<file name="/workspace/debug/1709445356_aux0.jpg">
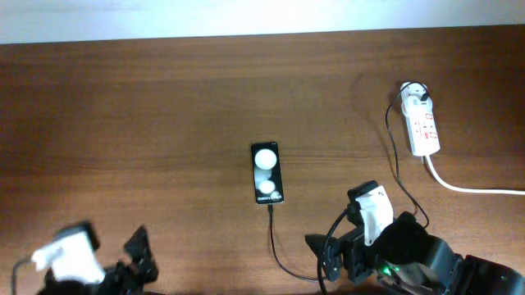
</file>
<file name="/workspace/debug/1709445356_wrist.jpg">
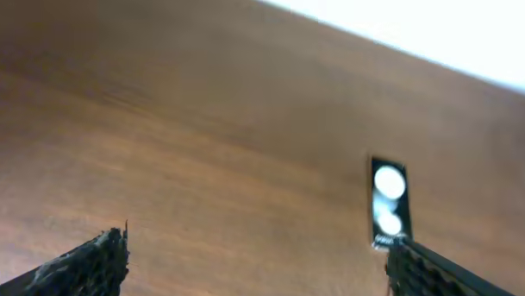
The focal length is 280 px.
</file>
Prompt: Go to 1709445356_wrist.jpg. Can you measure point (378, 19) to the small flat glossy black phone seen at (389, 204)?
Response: About 17.3 inches

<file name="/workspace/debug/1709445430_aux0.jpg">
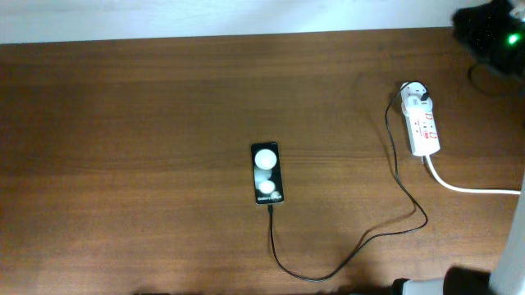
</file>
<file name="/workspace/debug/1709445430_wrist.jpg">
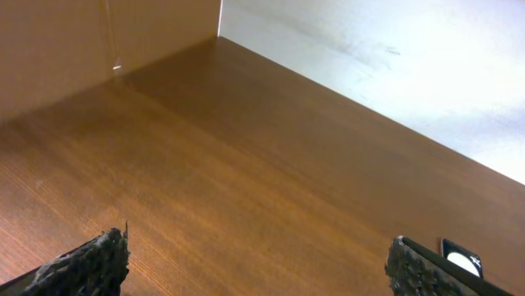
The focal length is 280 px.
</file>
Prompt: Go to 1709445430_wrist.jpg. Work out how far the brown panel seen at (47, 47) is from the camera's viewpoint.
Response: About 19.1 inches

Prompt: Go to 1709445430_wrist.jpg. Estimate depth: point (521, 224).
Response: About 24.5 inches

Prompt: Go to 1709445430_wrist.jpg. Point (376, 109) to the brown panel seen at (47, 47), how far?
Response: About 31.1 inches

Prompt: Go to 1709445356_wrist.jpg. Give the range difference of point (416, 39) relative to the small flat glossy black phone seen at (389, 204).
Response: About 9.1 inches

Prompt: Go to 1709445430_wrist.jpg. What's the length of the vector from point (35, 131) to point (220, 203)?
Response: About 13.5 inches

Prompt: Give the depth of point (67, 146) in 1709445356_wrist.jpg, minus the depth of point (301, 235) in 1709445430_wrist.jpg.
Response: -2.4 inches

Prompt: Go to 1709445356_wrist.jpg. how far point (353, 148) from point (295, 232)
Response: About 7.4 inches

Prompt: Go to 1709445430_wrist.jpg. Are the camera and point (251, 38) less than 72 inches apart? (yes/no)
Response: Yes

